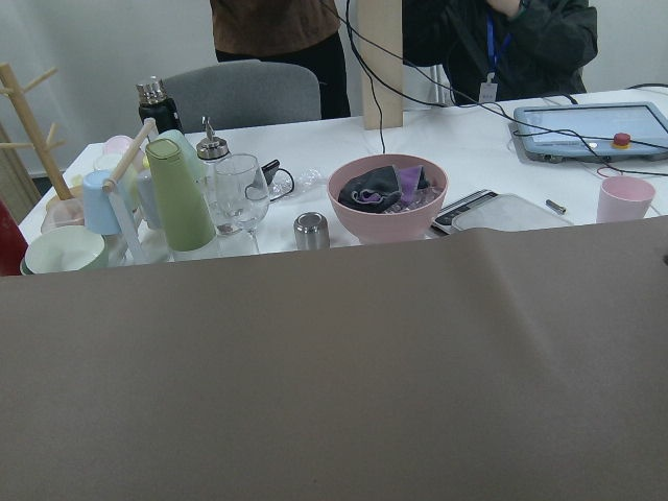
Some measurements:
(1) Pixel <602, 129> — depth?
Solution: approximately 1151 millimetres
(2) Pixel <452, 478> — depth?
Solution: approximately 393 millimetres
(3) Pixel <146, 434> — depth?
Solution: approximately 467 millimetres
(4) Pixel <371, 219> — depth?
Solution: approximately 797 millimetres
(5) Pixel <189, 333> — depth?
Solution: approximately 602 millimetres
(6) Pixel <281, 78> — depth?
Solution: approximately 1360 millimetres
